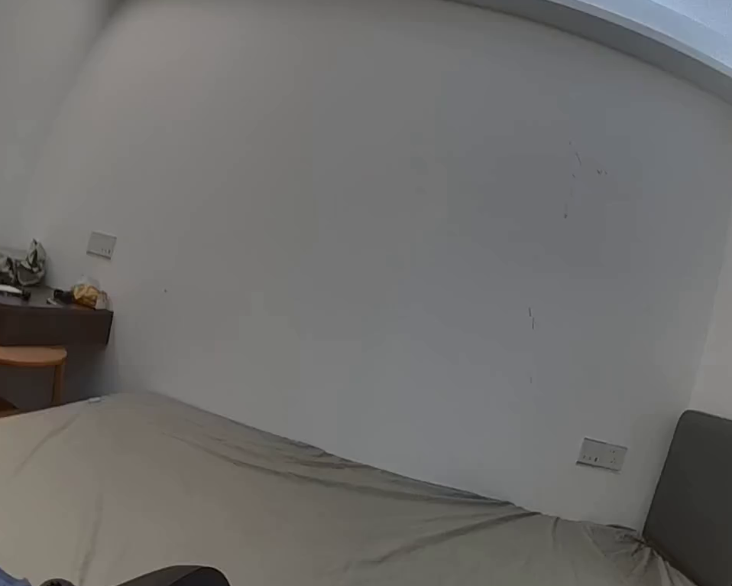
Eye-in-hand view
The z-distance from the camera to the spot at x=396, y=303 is 1.48 m.
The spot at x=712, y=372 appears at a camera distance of 1.14 m.
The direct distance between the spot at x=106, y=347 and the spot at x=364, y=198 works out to 1.24 m.
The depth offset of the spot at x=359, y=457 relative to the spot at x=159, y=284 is -0.23 m.
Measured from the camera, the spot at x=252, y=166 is 1.65 m away.
